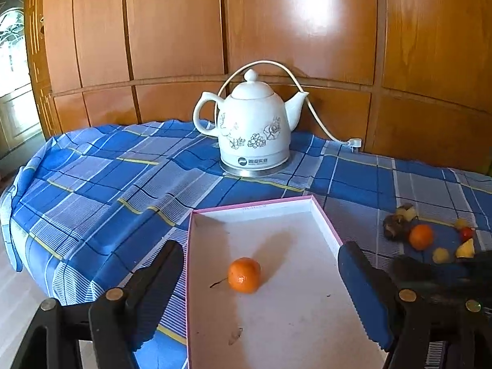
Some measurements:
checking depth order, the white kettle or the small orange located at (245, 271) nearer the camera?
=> small orange
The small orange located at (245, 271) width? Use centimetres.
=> 3.5
